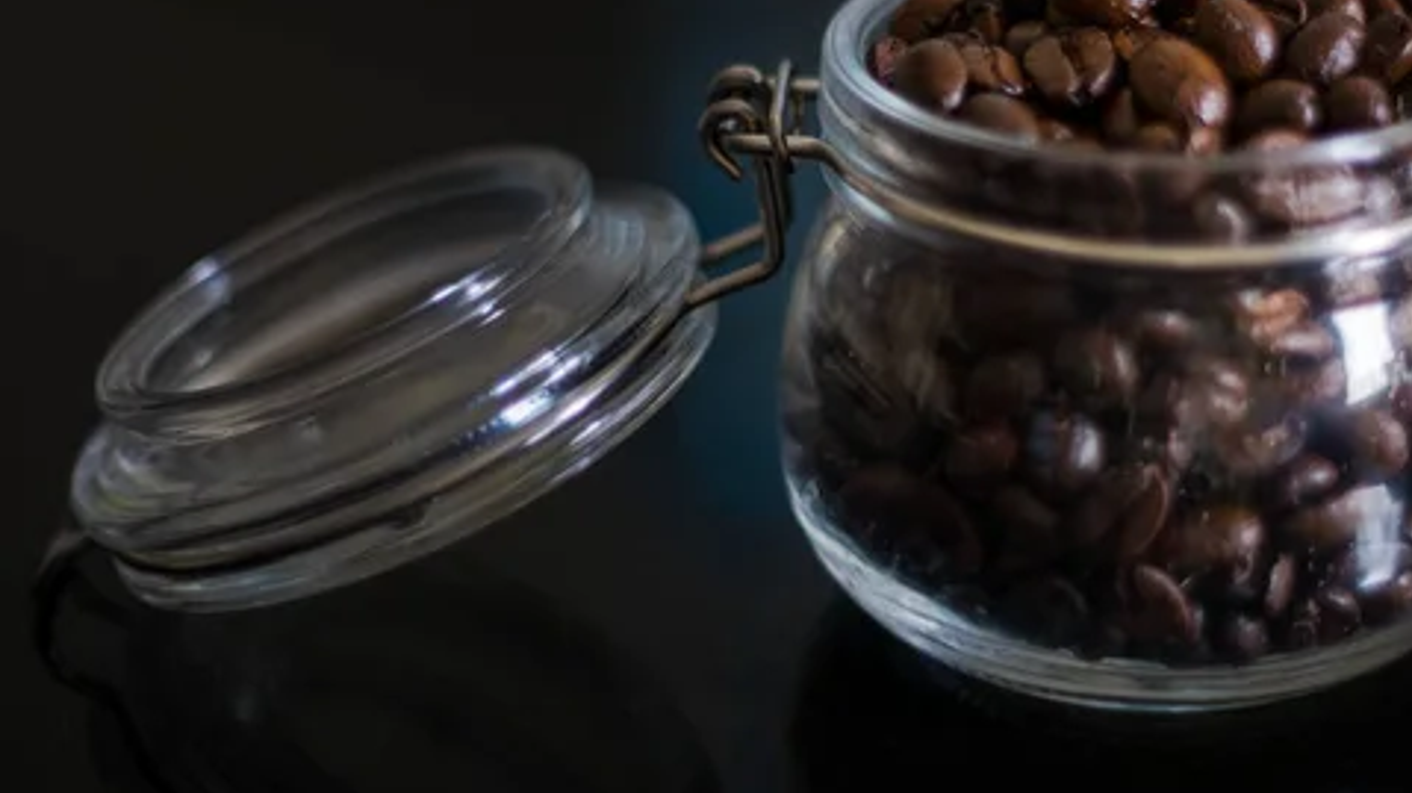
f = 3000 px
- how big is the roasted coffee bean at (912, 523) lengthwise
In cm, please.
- About 1.6 cm
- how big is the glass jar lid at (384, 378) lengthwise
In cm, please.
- About 7.5 cm
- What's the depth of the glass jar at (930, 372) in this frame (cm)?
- About 30.4 cm
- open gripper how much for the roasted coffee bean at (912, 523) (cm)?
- About 0.8 cm
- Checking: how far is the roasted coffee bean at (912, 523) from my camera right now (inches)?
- About 12.0 in
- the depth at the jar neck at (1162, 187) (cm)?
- About 29.2 cm
